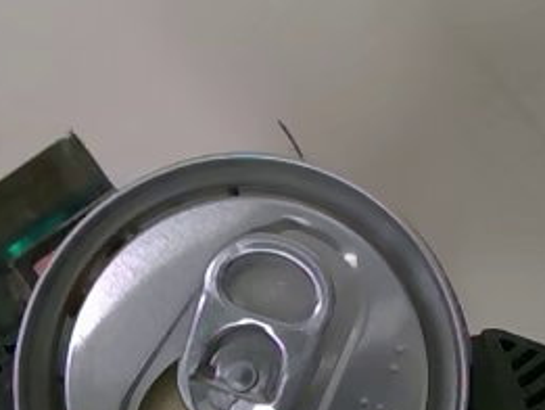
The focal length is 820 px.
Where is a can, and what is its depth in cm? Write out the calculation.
Position in the image: (243, 354)
Edge pixels: (15, 382), (466, 382)
Size in pixels = 466 - 15 = 451 px
True size: about 5.3 cm
Distance = focal length * true size / size in pixels = 820 * 5.3 / 451 = 9.6 cm
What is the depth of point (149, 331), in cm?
9.7
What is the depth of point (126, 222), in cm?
10.0
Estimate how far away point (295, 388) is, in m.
0.094
